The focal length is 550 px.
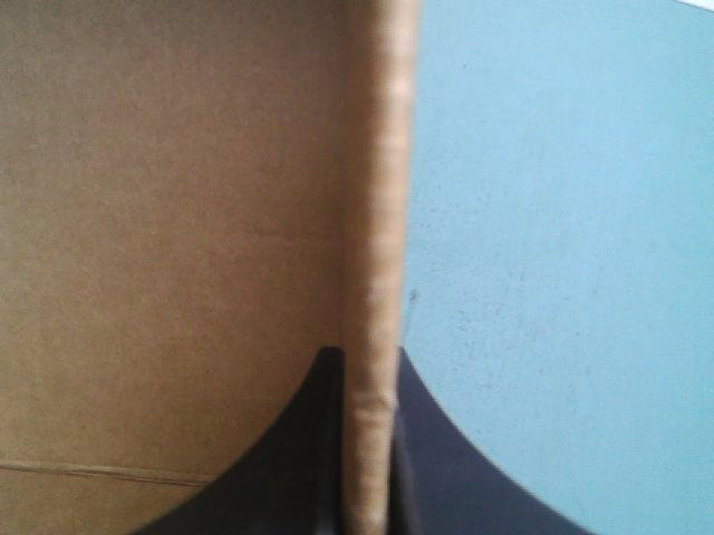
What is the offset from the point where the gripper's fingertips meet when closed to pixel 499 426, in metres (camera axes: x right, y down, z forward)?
(0.103, 0.103, 0.283)

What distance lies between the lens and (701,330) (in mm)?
449

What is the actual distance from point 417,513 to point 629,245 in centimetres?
45.6

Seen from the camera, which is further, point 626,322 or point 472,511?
point 626,322

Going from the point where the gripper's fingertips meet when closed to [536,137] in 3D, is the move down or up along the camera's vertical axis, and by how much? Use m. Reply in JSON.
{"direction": "up", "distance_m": 0.123}

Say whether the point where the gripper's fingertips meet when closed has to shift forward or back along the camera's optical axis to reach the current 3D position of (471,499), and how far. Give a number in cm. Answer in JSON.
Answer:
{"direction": "back", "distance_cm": 5.5}

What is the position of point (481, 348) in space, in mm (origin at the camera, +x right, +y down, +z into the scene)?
(96, 81, 421)

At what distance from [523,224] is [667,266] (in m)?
0.126

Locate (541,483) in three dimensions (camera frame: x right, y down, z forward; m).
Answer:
(0.133, 0.172, 0.397)

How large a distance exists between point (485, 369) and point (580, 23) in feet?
1.113

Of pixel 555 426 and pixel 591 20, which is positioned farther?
pixel 591 20

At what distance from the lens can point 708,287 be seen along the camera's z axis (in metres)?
0.461

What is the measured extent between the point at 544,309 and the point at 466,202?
10.5 cm

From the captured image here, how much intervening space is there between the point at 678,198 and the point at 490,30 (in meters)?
0.223

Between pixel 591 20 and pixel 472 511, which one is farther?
pixel 591 20

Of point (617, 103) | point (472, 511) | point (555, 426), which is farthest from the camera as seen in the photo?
point (617, 103)

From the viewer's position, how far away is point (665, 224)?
473 mm

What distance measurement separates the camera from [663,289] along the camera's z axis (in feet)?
1.494

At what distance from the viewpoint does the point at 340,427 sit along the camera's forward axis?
3.44 inches

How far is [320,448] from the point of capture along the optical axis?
80mm

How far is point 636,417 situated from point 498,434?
111mm

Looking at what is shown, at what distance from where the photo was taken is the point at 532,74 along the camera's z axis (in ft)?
1.639

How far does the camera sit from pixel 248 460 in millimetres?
75

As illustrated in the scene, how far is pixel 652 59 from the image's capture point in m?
0.521

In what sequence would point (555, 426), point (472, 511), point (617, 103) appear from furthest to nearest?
point (617, 103), point (555, 426), point (472, 511)

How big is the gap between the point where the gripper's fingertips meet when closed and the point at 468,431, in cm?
30.8

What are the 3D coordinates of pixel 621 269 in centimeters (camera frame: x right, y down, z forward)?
(21.8, 2.2, 45.6)
